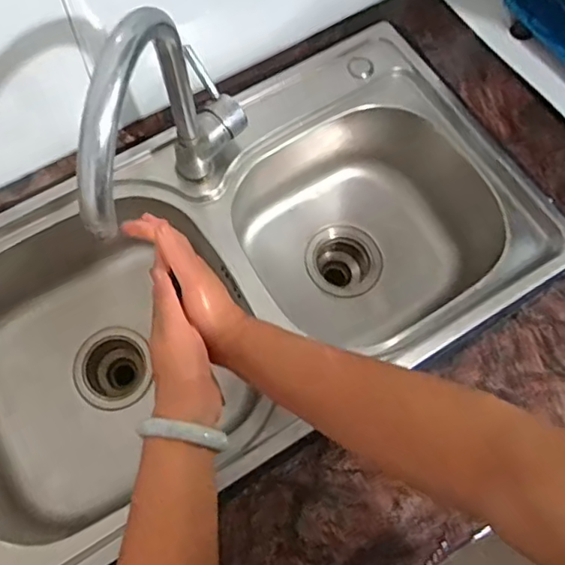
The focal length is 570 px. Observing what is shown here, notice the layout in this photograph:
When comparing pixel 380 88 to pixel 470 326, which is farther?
pixel 380 88

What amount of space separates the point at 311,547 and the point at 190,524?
211 millimetres

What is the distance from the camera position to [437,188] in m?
0.798

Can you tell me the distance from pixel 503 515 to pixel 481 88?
54.6 centimetres

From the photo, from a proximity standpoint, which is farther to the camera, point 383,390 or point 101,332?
point 101,332

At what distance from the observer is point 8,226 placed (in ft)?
2.109

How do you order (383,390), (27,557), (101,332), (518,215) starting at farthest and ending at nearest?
(101,332), (518,215), (27,557), (383,390)

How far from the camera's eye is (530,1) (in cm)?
73.3

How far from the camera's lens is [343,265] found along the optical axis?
91.9 cm

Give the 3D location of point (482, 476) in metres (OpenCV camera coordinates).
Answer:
(0.125, 0.121, 0.397)

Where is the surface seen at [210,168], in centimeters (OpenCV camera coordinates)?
(-8.9, -14.1, 68.0)

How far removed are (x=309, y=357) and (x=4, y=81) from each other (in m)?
0.388

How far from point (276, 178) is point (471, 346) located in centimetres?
33.0

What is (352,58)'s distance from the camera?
29.81 inches

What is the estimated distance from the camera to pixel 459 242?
824 millimetres

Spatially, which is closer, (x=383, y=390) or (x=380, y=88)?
(x=383, y=390)

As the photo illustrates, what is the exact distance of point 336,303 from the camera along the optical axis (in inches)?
32.82

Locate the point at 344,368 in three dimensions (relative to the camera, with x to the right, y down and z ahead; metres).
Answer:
(0.044, 0.062, 0.448)

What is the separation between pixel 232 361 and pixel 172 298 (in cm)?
7.2

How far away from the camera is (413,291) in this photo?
83.7cm

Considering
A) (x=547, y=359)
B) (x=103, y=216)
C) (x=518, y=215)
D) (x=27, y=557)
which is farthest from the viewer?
(x=518, y=215)

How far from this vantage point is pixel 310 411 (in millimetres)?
465

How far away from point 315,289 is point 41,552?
0.468 meters
